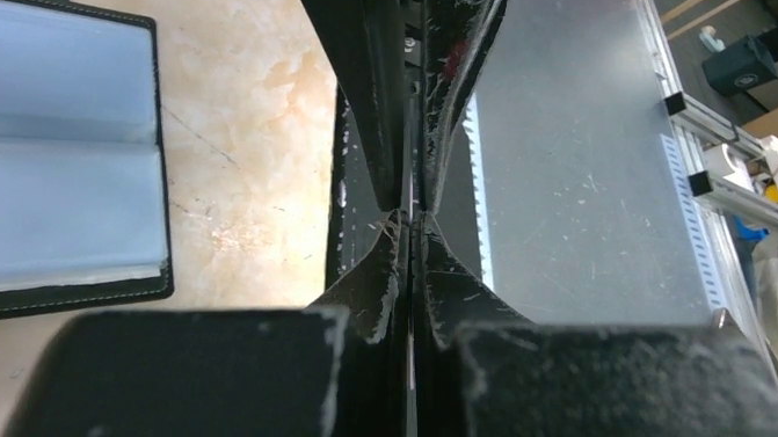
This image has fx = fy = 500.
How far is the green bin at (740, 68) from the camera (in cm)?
363.8
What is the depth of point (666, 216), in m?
0.579
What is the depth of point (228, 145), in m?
0.289
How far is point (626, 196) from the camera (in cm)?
54.1
